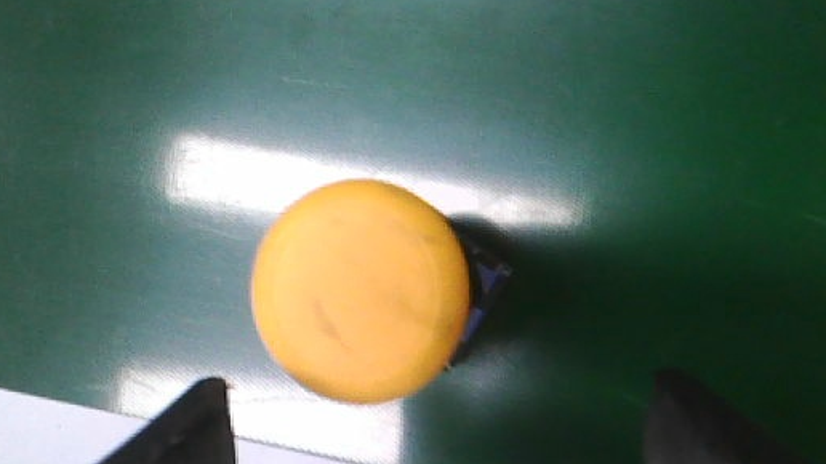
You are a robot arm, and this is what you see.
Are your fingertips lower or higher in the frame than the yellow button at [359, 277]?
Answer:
The fingertips are lower in the frame.
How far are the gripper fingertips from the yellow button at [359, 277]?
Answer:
Looks like 2.9 cm.
